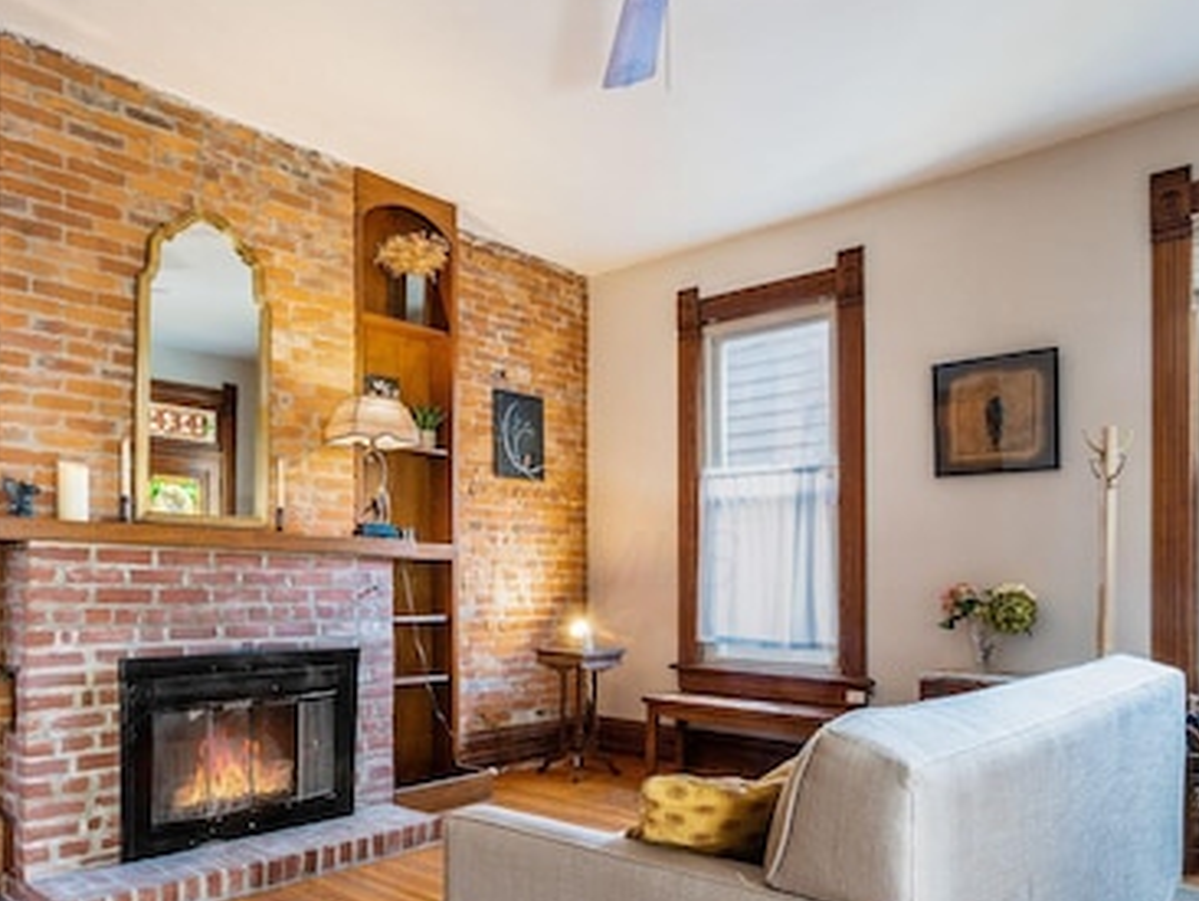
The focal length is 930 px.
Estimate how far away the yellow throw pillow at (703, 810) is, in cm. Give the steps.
Endpoints: (630, 836), (797, 761)
Actual size ≈ 33.6 cm
Apparent size = √((797 - 630)² + (836 - 761)²) = 183 px
Distance = focal length · actual size / apparent size = 930 · 33.6 / 183 = 170.8 cm
